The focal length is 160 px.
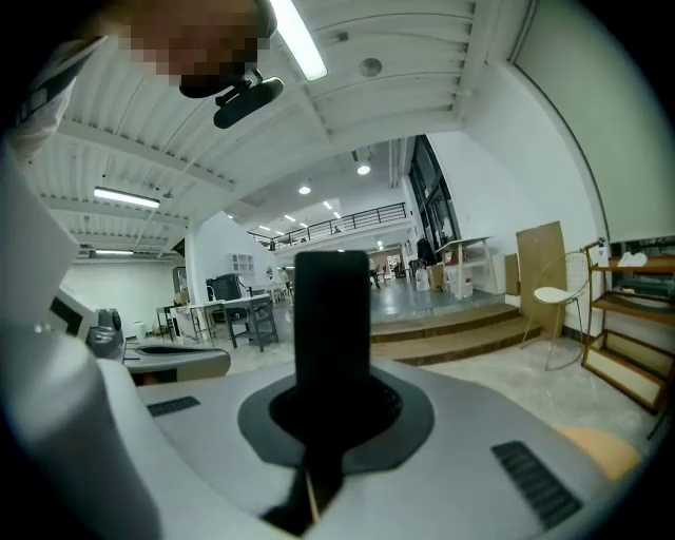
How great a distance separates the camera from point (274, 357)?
1814 millimetres

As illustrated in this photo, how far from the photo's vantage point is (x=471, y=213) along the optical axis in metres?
2.10

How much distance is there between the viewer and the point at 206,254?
3.42m

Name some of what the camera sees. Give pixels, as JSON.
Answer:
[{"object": "black bar", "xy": [332, 306]}]

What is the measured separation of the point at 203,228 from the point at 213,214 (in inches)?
38.21

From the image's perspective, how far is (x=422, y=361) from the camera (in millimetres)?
1119

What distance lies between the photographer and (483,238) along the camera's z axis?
154.1 centimetres

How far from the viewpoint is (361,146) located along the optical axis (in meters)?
1.94

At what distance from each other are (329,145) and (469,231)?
2691mm

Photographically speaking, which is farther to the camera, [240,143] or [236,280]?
[236,280]

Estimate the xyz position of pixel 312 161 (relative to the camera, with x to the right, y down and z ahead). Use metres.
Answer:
(-0.424, -1.710, 2.136)

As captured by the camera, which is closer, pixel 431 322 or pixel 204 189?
pixel 431 322

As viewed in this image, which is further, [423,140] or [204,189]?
[423,140]

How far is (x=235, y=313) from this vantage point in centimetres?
307.0

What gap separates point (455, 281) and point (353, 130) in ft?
8.51

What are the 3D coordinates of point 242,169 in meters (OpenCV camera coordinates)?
(-1.638, -1.735, 2.131)

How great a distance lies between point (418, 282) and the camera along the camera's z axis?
3.12 meters

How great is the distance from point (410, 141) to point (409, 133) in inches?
145.64
